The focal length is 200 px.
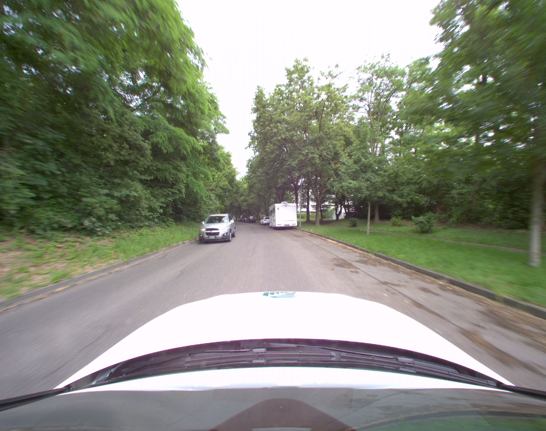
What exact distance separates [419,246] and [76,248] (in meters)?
11.4

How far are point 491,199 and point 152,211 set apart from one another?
788 inches

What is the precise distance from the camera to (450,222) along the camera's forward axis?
48.6 feet

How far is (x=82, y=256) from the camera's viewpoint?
6066 mm

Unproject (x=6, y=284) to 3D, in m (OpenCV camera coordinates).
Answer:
(-5.13, 1.31, 3.87)

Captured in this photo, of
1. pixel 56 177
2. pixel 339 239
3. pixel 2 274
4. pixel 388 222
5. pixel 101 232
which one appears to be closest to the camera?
pixel 2 274

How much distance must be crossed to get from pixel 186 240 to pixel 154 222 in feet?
7.40

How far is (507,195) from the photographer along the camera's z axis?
1194 cm

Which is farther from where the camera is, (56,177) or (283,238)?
(283,238)

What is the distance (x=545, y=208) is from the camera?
406 inches

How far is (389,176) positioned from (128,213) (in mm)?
14496

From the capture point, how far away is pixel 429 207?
1939 centimetres

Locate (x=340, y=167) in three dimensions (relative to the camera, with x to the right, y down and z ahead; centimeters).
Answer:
(414, -301, 1334)

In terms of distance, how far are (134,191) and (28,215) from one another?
325cm

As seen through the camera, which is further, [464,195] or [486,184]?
[464,195]

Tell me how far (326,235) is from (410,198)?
11.1m

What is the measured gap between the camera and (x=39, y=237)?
20.2 ft

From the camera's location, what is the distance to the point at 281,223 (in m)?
21.3

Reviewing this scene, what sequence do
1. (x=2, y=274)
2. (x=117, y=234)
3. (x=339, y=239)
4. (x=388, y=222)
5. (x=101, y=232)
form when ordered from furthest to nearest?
(x=388, y=222) → (x=339, y=239) → (x=117, y=234) → (x=101, y=232) → (x=2, y=274)

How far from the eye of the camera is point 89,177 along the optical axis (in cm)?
760

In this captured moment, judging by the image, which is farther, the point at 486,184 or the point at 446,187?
the point at 446,187

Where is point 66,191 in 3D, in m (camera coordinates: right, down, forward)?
(-7.15, -0.78, 6.95)

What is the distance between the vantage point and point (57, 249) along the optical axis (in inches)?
229
